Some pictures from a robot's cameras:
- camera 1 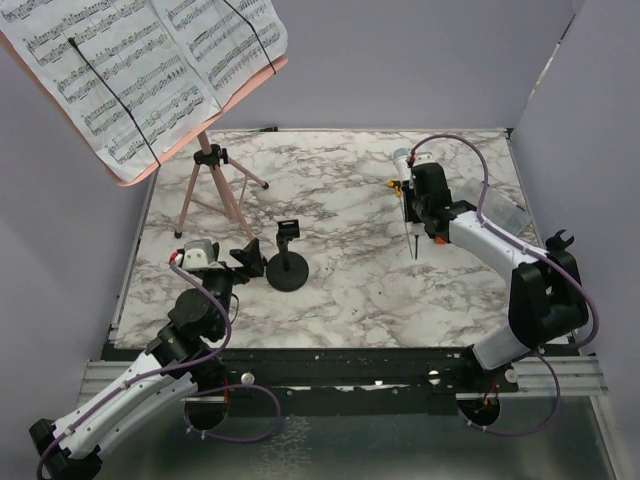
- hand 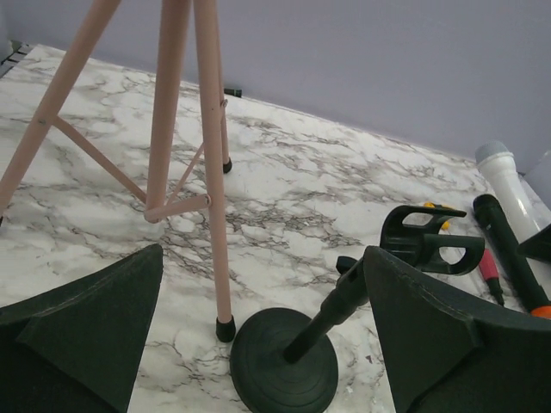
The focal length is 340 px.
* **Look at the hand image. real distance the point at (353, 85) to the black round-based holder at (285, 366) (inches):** 22
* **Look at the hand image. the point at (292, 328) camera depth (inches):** 14
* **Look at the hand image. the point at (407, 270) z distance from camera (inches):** 4
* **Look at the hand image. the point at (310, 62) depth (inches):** 26
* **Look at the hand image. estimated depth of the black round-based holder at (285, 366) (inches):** 13
